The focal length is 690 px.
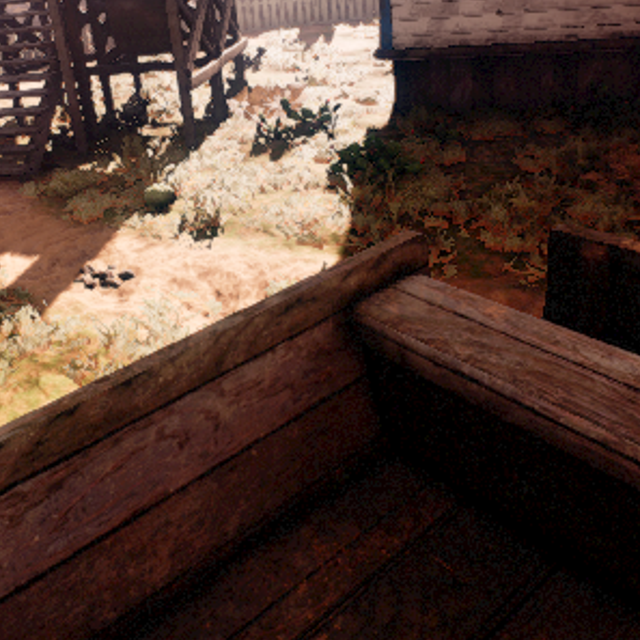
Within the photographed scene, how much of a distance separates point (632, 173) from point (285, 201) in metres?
3.15

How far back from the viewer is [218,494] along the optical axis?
2.18m

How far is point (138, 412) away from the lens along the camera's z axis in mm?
1935

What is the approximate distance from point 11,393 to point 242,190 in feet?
11.9

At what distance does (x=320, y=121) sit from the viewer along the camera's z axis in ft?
30.8

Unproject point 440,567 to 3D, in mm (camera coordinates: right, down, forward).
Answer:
(321, 674, 2201)

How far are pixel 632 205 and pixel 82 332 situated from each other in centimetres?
483

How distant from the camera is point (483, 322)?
2.23 meters

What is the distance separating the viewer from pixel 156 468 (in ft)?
6.65

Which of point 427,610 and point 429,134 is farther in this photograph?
point 429,134

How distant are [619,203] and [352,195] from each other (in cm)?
239

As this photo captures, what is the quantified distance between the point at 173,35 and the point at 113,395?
7516 millimetres

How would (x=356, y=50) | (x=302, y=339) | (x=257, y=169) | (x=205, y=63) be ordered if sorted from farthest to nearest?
(x=356, y=50), (x=205, y=63), (x=257, y=169), (x=302, y=339)

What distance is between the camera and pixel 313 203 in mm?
6986

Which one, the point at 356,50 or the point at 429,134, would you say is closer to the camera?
the point at 429,134

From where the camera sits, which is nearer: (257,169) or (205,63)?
(257,169)

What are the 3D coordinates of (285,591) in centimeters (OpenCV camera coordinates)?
(-12, 74, 214)

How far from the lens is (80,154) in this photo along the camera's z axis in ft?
30.2

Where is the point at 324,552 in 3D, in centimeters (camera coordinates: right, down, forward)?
(-1, 67, 225)

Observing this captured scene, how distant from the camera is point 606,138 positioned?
8076 mm

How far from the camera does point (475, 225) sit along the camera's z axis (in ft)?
20.9

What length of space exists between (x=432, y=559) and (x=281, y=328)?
2.56 feet

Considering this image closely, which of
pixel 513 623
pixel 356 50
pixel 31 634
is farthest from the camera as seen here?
pixel 356 50
